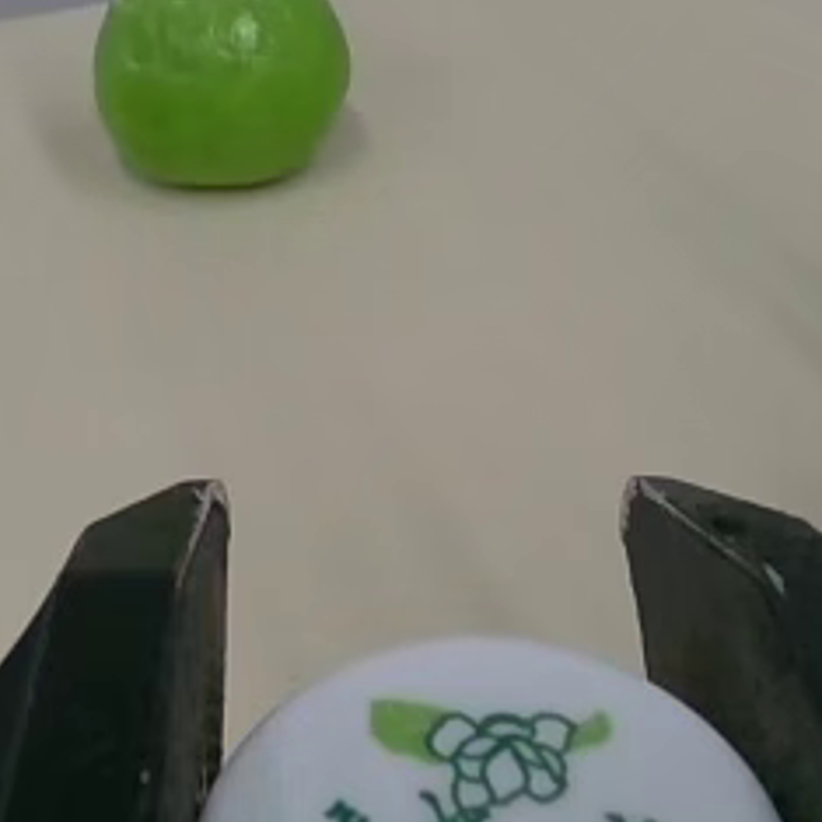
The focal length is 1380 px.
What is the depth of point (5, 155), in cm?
43.3
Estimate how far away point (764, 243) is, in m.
0.375
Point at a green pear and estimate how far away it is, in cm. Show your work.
Location: (222, 40)
Edges: (103, 27), (341, 27)
Span in the image = 341 - 103 = 238 px
Physical span ~ 6.9 cm
Distance from the camera = focal length * physical span / span in the image = 1380 * 6.9 / 238 = 40.0 cm
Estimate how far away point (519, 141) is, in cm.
42.6
